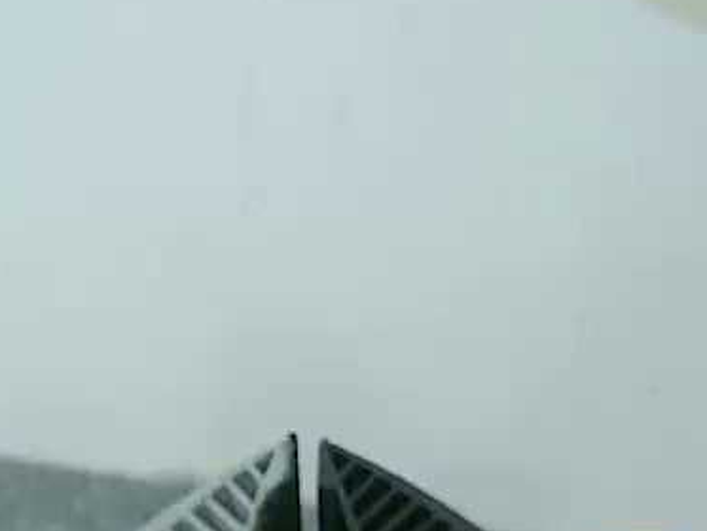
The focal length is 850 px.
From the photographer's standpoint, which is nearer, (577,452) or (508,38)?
(508,38)

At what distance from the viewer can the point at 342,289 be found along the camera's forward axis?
473 mm

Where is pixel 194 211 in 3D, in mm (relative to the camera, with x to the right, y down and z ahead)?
(-82, -28, 449)

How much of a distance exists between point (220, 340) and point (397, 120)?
16.2 centimetres

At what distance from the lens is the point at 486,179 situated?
44.1 centimetres

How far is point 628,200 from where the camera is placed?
0.447 meters

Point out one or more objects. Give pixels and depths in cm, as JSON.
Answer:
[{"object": "pale wall", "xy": [351, 137], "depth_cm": 43.0}]

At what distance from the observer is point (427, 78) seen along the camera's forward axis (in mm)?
415

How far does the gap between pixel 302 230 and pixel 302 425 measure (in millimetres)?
132

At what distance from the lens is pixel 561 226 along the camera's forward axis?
45.4 cm

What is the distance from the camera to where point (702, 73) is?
413 millimetres

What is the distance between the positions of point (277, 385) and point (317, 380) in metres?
0.024

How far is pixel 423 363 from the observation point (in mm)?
497

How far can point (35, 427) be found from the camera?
0.488m

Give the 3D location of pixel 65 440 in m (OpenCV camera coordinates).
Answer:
(-0.161, 0.098, 0.480)

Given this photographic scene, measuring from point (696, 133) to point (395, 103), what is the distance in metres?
0.153

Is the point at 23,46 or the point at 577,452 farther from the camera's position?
the point at 577,452
